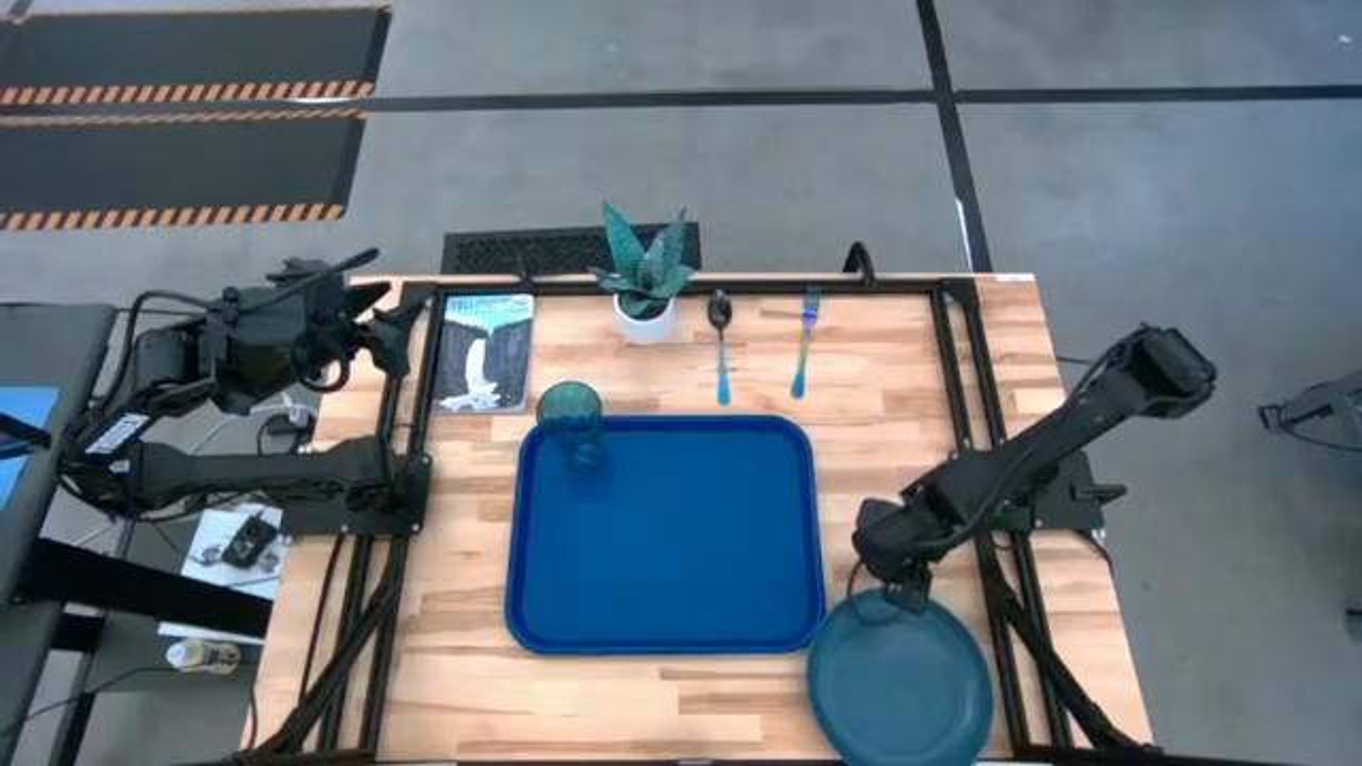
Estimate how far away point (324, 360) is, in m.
0.69
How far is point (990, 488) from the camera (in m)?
0.71
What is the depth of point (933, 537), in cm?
75.4
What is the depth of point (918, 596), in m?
0.84
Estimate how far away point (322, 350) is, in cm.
68.5
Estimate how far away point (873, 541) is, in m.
0.76
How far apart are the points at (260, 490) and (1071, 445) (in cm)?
94.0
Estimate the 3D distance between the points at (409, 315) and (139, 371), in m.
0.25
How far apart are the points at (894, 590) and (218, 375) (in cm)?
76.5
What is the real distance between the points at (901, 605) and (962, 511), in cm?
18.3
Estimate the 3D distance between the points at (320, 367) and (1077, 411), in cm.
77.1
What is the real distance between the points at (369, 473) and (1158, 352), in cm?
93.9
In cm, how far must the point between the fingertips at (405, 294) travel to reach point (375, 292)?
3.3
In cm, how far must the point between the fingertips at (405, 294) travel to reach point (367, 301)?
4.3
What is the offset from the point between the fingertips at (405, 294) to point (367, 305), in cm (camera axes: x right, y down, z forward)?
-4.2, 1.3, -0.6
